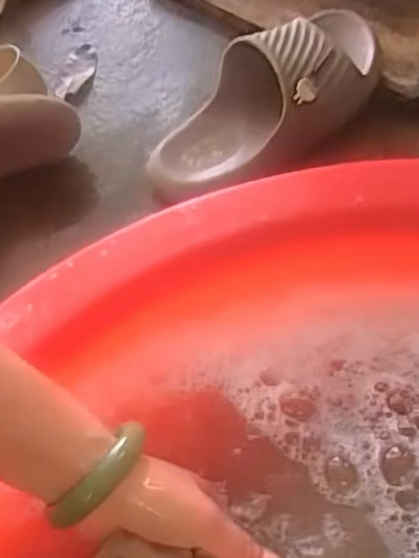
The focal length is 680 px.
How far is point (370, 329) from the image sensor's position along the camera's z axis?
465mm

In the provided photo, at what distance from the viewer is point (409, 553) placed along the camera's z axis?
0.38 meters

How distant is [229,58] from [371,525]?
450 mm

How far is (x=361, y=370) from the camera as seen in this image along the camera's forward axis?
445mm

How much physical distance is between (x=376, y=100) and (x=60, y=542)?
0.51 meters

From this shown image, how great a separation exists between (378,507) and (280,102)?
1.260 ft

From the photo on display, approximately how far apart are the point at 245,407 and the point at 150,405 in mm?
61

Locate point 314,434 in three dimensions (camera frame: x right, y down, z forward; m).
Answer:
(0.066, 0.098, 0.421)

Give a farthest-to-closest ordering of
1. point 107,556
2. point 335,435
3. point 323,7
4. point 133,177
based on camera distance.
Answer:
1. point 323,7
2. point 133,177
3. point 335,435
4. point 107,556

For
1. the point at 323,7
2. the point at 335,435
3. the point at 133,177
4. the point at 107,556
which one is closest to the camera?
the point at 107,556

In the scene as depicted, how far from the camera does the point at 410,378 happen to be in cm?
44.0

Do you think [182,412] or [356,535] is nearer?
[356,535]

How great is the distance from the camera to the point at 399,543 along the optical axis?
15.16 inches

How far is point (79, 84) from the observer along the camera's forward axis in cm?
78.0

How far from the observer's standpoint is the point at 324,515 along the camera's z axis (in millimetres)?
396

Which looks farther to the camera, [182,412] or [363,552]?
[182,412]

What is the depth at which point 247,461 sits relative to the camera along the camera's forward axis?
416 millimetres

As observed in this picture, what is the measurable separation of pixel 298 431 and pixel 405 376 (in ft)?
0.27

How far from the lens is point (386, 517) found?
0.39 m

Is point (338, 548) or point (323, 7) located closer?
point (338, 548)

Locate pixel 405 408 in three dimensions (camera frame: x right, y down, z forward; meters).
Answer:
(0.124, 0.083, 0.425)

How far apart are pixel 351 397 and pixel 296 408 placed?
0.04 m

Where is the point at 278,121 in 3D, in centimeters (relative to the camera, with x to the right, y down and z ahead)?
(6.4, -14.8, 64.1)
